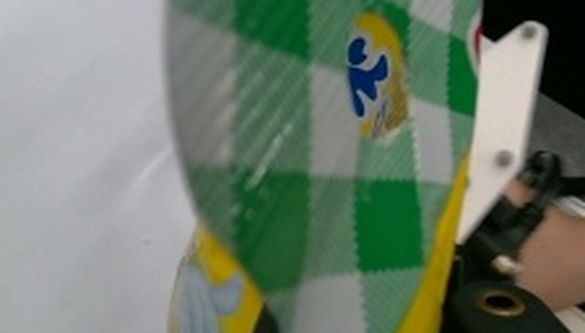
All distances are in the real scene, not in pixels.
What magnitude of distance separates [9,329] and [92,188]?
0.300 feet

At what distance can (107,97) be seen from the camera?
1.230 feet

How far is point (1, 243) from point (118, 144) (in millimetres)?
91

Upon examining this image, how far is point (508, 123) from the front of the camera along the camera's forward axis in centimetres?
20.1

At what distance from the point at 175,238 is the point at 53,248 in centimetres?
6.6

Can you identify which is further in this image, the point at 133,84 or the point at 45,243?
the point at 133,84

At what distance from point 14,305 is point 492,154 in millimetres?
236

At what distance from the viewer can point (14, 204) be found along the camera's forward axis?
312mm

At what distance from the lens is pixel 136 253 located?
31.8 centimetres

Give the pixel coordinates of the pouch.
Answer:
(334, 154)

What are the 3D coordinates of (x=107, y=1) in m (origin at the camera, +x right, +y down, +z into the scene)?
(-0.135, -0.120, 0.427)

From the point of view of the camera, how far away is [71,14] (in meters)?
0.408

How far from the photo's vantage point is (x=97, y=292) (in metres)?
0.298

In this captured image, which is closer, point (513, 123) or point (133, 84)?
point (513, 123)

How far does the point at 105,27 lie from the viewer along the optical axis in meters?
0.411

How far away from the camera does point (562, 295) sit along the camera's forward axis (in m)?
0.311

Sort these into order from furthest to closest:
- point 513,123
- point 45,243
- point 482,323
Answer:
point 45,243 → point 513,123 → point 482,323

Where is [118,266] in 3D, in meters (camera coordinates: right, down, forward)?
(-0.095, 0.055, 0.310)
